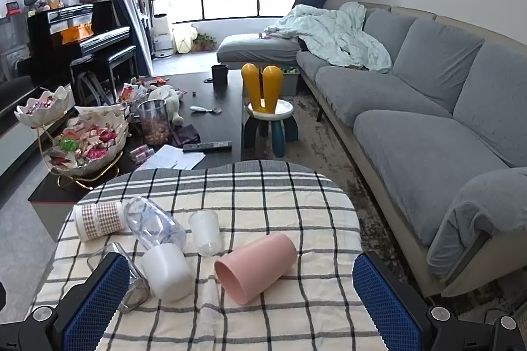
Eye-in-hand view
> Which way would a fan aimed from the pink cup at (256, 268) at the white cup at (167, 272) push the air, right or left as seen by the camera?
left
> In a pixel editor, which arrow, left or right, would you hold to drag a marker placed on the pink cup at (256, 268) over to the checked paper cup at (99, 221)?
left
